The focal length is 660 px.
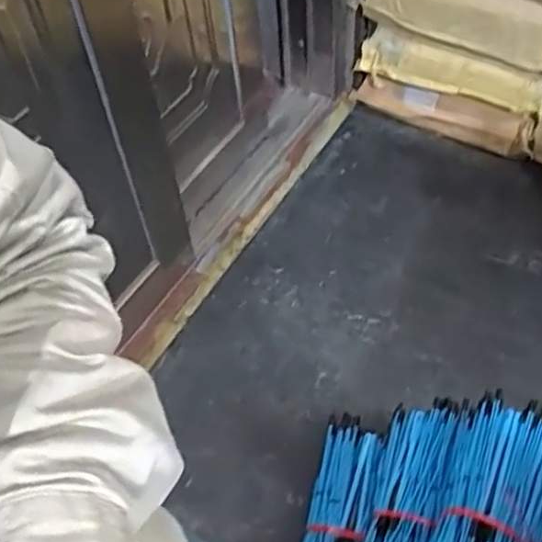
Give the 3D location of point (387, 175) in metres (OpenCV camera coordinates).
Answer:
(0.257, -0.211, 1.425)

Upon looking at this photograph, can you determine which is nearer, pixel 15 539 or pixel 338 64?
pixel 15 539

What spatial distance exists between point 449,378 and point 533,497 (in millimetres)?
391

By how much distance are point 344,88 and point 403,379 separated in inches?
30.00

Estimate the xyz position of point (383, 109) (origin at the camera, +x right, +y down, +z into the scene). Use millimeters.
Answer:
(262, -373, 1500)

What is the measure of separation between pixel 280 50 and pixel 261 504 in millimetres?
1045

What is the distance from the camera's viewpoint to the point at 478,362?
117.2cm

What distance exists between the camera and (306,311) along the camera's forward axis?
4.024 feet

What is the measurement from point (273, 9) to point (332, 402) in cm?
91.3

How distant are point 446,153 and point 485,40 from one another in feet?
0.885

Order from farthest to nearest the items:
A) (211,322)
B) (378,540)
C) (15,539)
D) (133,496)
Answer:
(211,322) > (378,540) > (133,496) > (15,539)

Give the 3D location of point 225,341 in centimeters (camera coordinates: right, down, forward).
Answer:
(-7.7, 12.3, 117.1)

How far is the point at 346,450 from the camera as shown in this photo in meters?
0.938

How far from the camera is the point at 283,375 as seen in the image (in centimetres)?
110.6

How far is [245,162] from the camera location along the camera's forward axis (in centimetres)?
138.4

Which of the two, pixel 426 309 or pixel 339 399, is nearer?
pixel 339 399

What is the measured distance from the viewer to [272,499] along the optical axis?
1034 millimetres

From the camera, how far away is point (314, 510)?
0.923 metres

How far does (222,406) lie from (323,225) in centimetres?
41.7

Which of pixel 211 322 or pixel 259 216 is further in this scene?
pixel 259 216

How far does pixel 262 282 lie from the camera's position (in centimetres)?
127.7

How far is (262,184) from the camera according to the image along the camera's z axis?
1.389 m

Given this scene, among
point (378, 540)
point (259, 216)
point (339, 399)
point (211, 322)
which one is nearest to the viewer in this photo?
point (378, 540)
